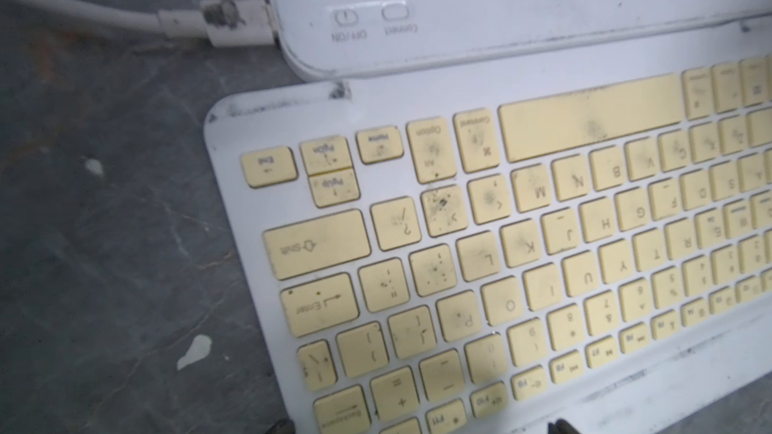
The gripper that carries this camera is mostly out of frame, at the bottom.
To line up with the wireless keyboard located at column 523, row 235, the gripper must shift right.
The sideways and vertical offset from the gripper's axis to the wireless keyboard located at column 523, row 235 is 0.036 m right and 0.047 m up.
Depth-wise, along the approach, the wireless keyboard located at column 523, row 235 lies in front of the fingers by 0.038 m.
